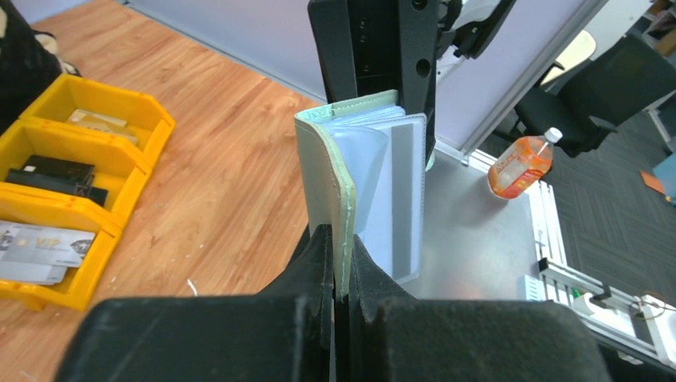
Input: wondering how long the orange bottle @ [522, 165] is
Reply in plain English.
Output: Measured end to end, the orange bottle @ [522, 165] is approximately 20.5 centimetres.
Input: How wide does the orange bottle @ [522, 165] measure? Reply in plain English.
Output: The real width of the orange bottle @ [522, 165] is roughly 10.1 centimetres.
